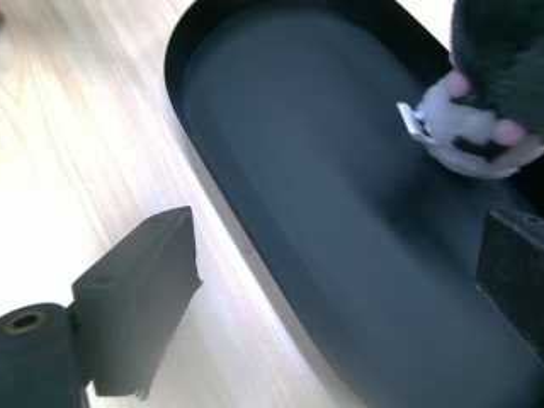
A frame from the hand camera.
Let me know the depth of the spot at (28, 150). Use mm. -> 239 millimeters.
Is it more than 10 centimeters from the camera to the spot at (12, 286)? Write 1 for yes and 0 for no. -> 1
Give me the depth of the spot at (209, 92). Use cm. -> 24.5 centimeters.
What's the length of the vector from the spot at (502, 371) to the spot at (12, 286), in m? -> 0.256 meters.
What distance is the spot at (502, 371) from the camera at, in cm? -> 17.1 centimeters.
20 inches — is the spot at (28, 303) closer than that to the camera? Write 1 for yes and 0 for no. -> 1
